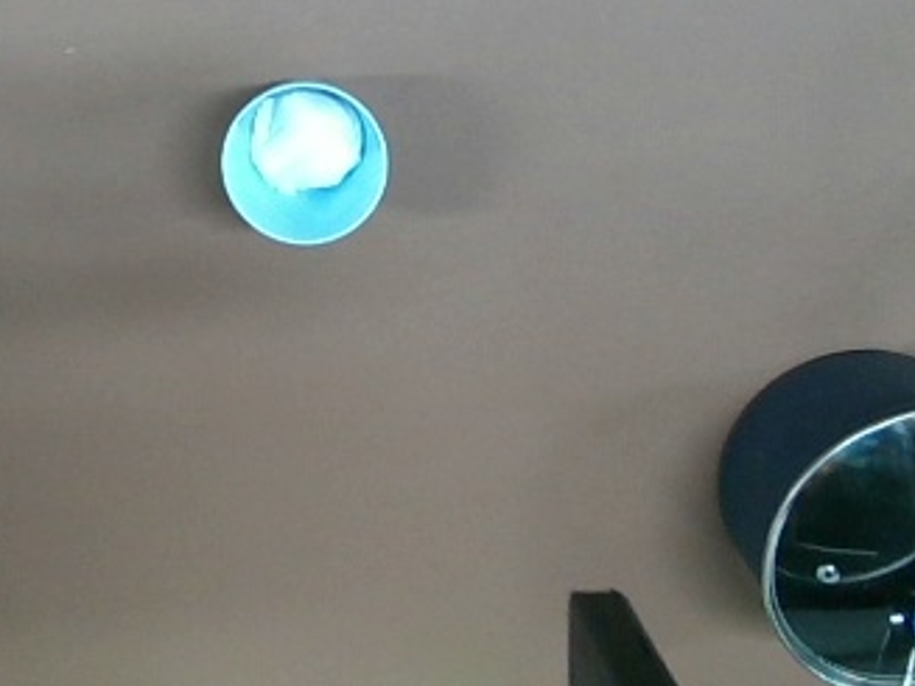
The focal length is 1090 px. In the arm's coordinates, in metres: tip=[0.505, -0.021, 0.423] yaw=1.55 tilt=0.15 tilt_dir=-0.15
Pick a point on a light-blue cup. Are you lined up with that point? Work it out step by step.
Light-blue cup: at (314, 217)
Where the gripper would land: (311, 126)
Gap right in the picture ≈ 0.001 m
Gap up in the picture ≈ -0.042 m
Picture right, in the arm's axes = (cos(yaw), sin(yaw)) = (cos(1.55), sin(1.55)) = (0.021, 1.000)
Picture up, in the arm's axes = (-sin(yaw), cos(yaw)) = (-1.000, 0.021)
Move = gap right × picture right + gap up × picture up = 0.001 × (0.021, 1.000) + (-0.042) × (-1.000, 0.021) = (0.042, 0.000) m
New position = tip + move = (0.505, -0.021) + (0.042, 0.000) = (0.547, -0.021) m
Length of the move = √(0.042² + 0.000²) = 0.042 m
Lined up (within 0.02 m)? 0.042 ≥ 0.02, so no
